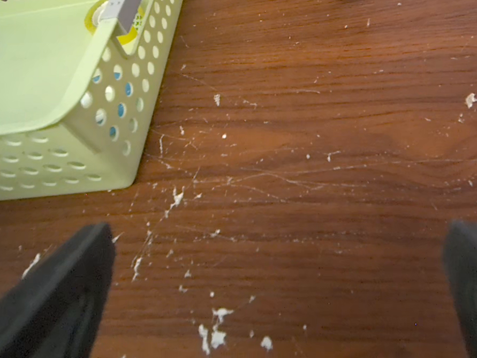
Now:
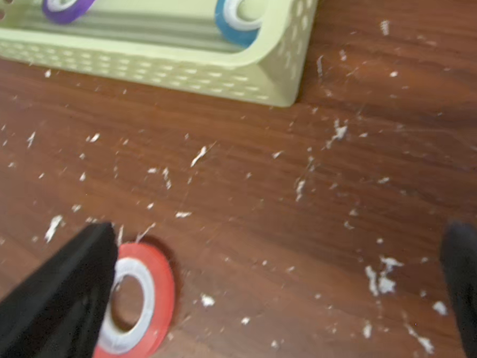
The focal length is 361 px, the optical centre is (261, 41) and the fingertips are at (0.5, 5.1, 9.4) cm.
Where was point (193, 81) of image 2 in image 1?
[22, 177]
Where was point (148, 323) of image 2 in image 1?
out of view
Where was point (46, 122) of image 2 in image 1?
out of view
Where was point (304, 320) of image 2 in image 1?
out of view
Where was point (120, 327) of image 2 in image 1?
out of view
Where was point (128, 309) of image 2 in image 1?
out of view
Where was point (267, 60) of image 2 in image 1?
[75, 120]
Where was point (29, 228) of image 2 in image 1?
out of view
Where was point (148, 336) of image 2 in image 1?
out of view
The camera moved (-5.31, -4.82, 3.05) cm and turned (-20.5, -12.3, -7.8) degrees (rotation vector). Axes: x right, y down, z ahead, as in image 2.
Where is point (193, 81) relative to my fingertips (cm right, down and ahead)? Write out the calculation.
In image 1: (22, 177)
Lens distortion: small
Without the rotation = (22, 177) rotated by (20.5, 12.3, 7.8) degrees = (124, 12)
Parallax in x = 124 - 193 = -69 px
Pixels from centre = 124 - 261 = -137 px
Depth = (focal length * move right - pixels from centre * move ahead) / parallax = (361 * (-5.31) - (-137) * 3.05) / (-69) = (-1916.91 - (-417.85)) / (-69) = -1499.06 / (-69) = 21.7 cm
Right of the camera = (x - centre x) * depth / focal length = (193 - 261) * 21.7 / 361 = -4.1 cm
Down from the camera = (y - centre y) * depth / focal length = (81 - 41) * 21.7 / 361 = 2.4 cm
From the fingertips = (right, down, depth) - fingertips = (-4.1, 2.4, 21.7) - (0.5, 5.1, 9.4) = (-4.6, -2.7, 12.3) cm
Is that point where the fingertips would close? no
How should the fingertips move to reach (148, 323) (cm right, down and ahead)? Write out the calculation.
In image 1: out of view, so can't triangulate
Depth by eye ~ 19.3 cm
Right of the camera ~ -6.1 cm
Down from the camera ~ 14.1 cm
From the fingertips = (right, down, depth) - fingertips = (-6.1, 14.1, 19.3) - (0.5, 5.1, 9.4) = (-6.6, 9.0, 9.9) cm
Is that point where the fingertips would close? no
